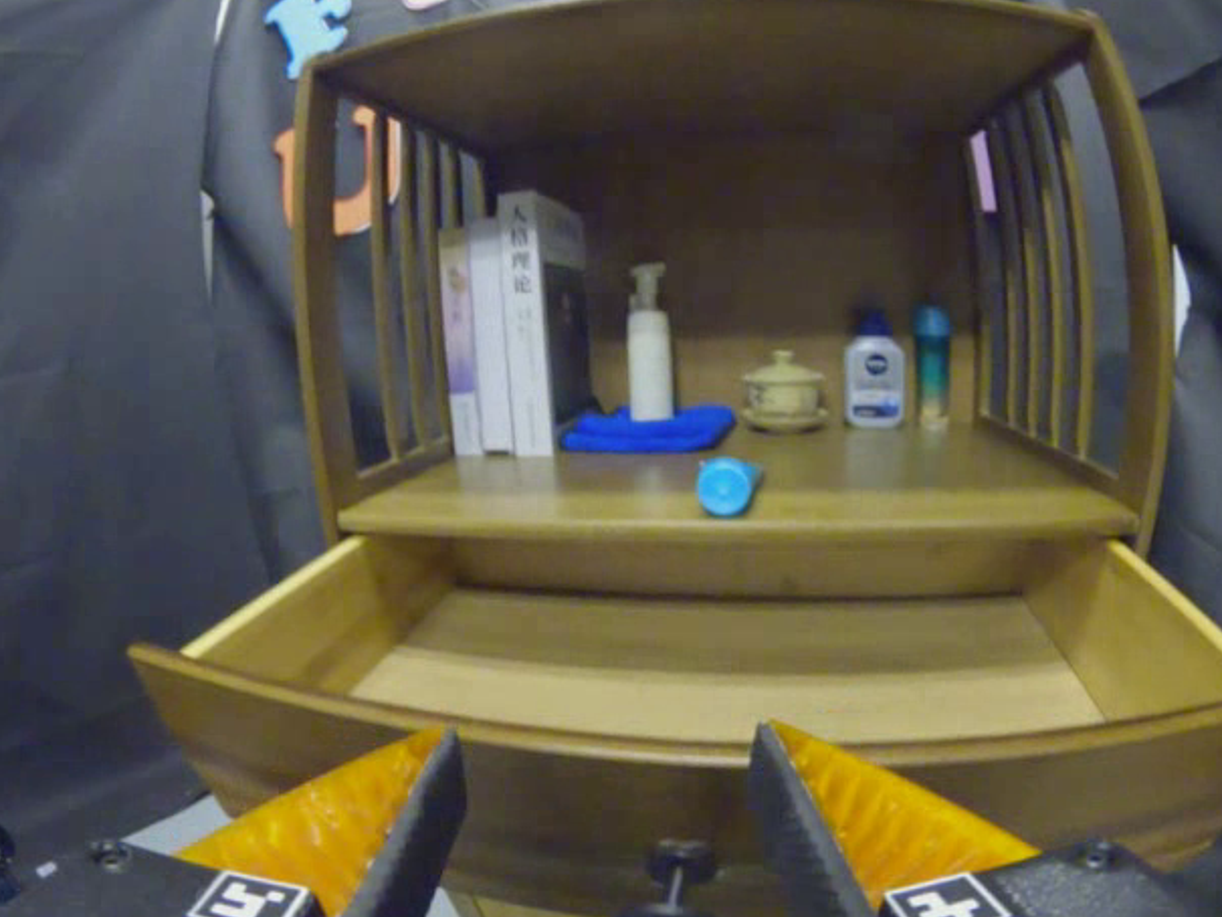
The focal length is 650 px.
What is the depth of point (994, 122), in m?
0.438
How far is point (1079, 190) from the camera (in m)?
0.333
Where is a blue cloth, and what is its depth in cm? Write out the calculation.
Pixel: (606, 433)
Edge pixels: (560, 437), (731, 425)
Span in pixels = √((731 − 560)² + (437 − 425)²) = 171 px
Physical span ≈ 15.6 cm
Distance from the camera = focal length × physical span / span in pixels = 650 × 15.6 / 171 = 59.3 cm
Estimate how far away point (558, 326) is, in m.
0.597
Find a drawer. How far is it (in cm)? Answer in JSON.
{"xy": [1055, 695], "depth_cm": 31.2}
